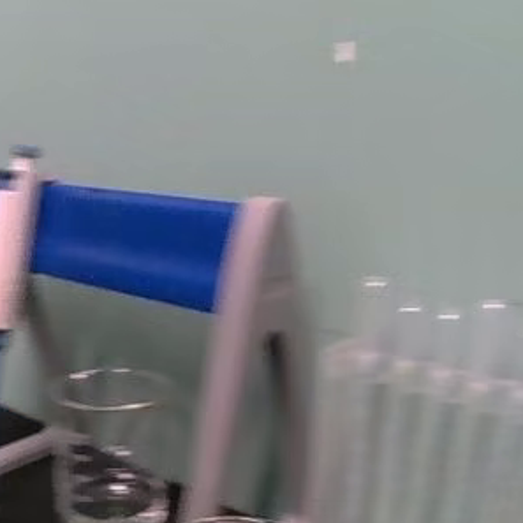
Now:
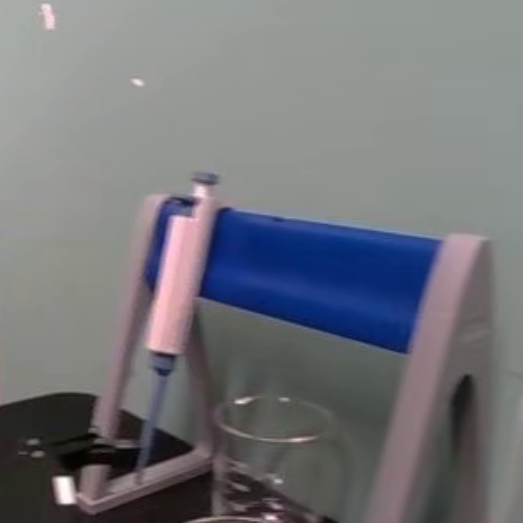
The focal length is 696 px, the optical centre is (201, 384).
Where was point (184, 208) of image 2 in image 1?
[4, 182]
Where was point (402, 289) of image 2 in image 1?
[209, 252]
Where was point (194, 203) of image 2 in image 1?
[15, 176]
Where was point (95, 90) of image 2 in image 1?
out of view
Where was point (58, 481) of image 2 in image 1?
out of view
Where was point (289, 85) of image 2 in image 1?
[110, 60]
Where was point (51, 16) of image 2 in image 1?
out of view
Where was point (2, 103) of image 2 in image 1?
out of view
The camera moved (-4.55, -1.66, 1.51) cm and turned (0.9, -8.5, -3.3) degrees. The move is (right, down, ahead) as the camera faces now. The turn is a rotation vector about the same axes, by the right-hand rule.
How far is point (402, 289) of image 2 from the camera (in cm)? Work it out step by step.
In image 1: (209, 252)
Lens distortion: small
With the camera's turn undone = (209, 252) rotated by (-0.9, 8.5, 3.3) degrees = (320, 265)
Shift in x = 320 - 402 = -82 px
Pixels from centre = 320 - 201 = 119 px
Depth = (focal length × move right - pixels from centre × move ahead) / shift = (696 × (-4.55) - 119 × 1.51) / (-82) = (-3166.8 - 179.69) / (-82) = -3346.49 / (-82) = 40.8 cm
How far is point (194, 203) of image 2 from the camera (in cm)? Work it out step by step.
In image 1: (15, 176)
Lens distortion: small
With the camera's turn undone = (15, 176) rotated by (-0.9, 8.5, 3.3) degrees = (134, 186)
Shift in x = 134 - 194 = -60 px
Pixels from centre = 134 - 201 = -67 px
Depth = (focal length × move right - pixels from centre × move ahead) / shift = (696 × (-4.55) - (-67) × 1.51) / (-60) = (-3166.8 - (-101.17)) / (-60) = -3065.63 / (-60) = 51.1 cm
